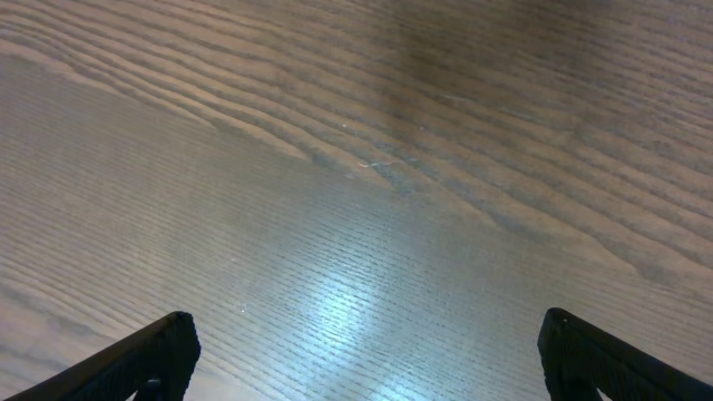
What's the camera's distance to pixel (68,22), in millimetres? Answer in a sentence.
Answer:
From the lens, pixel (68,22) is about 274mm away.
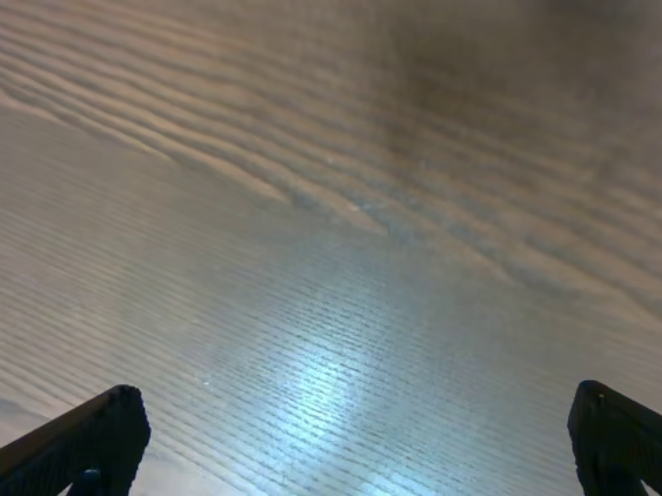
What's the camera's distance to pixel (130,270), in millimetres? Answer in a sentence.
Answer:
From the lens, pixel (130,270) is about 284mm away.
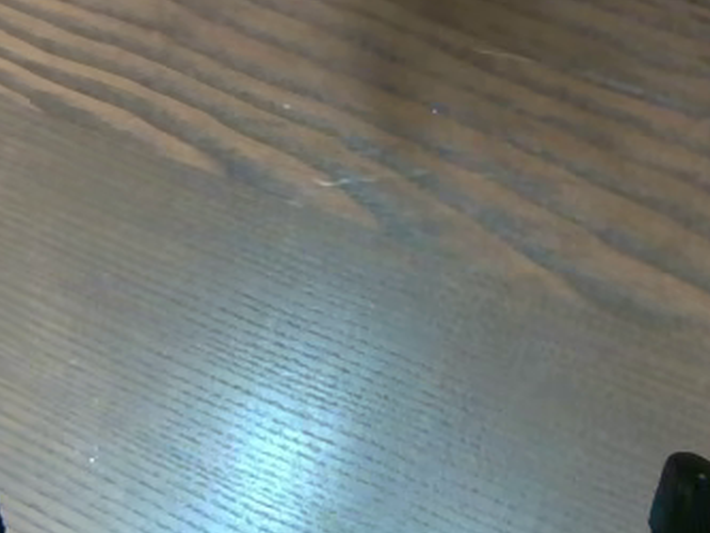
What's the camera's distance to pixel (50,92), in millimetres? Answer in a sentence.
Answer:
From the lens, pixel (50,92) is about 252mm away.
